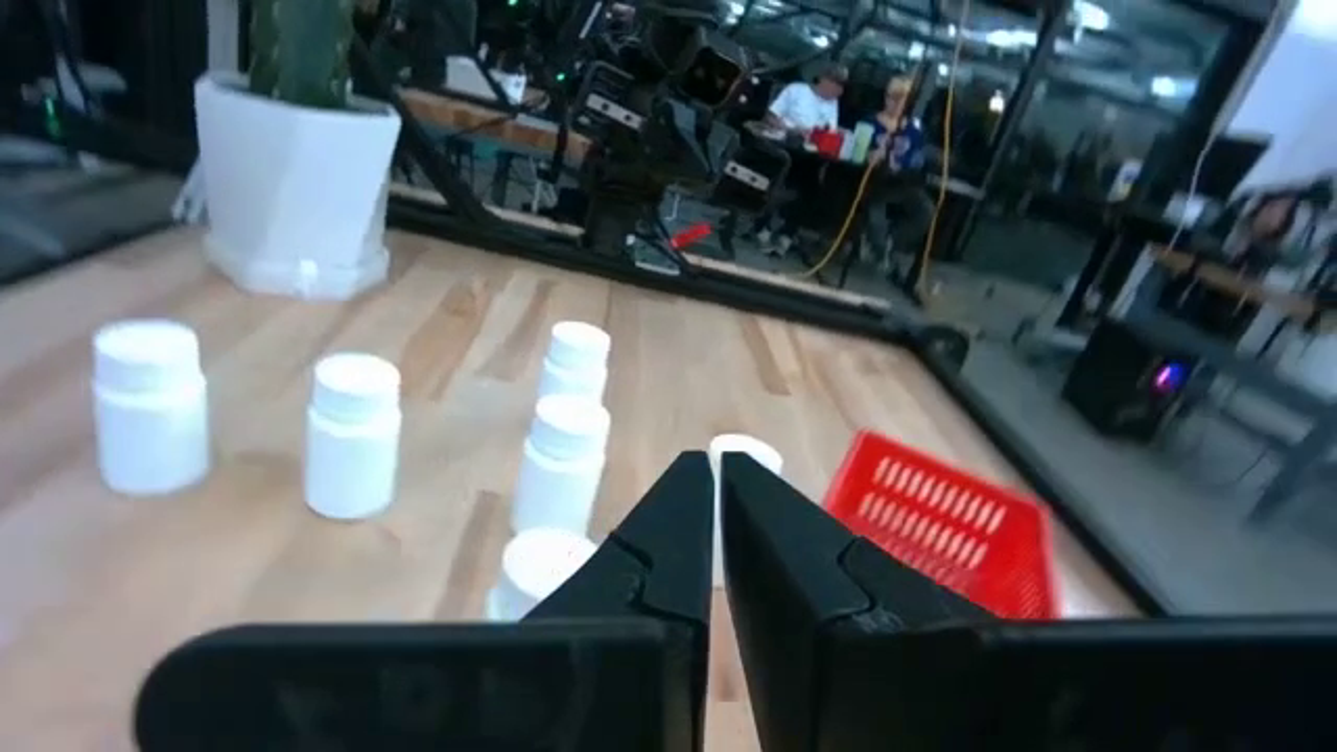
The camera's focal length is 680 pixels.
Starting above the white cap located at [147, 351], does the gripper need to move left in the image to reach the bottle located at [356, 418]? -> No
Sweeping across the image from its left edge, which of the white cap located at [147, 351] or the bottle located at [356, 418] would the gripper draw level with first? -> The white cap
